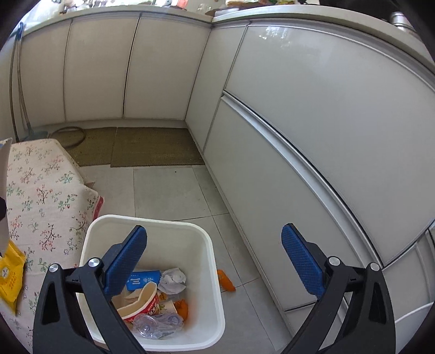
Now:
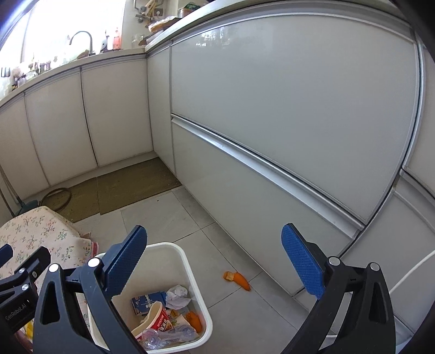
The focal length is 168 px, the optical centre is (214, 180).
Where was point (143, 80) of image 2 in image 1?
[200, 48]
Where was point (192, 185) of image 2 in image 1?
[219, 168]
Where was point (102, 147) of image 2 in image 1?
[134, 100]
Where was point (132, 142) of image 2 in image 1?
[166, 104]
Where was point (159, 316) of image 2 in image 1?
[152, 299]
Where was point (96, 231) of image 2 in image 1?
[102, 182]
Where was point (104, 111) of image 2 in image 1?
[149, 64]
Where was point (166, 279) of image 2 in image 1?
[169, 260]
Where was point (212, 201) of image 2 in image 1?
[238, 192]
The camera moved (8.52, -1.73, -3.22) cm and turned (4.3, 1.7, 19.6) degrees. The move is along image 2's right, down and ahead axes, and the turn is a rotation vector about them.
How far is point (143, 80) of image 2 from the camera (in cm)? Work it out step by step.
In image 1: (200, 48)
Lens distortion: too large to triangulate
Depth by eye ≈ 80.5 cm
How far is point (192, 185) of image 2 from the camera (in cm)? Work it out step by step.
In image 1: (219, 168)
Lens distortion: small
Without the rotation = (219, 168) rotated by (-4.3, -1.7, -19.6) degrees = (212, 180)
Parallax in x = 212 - 192 = 20 px
Pixels from centre = 212 - 214 = -2 px
Depth = (focal length · move right - pixels from centre · move ahead) / parallax = (168 · 8.52 - (-2) · (-3.22)) / 20 = (1431.36 - 6.44) / 20 = 1424.92 / 20 = 71.2 cm
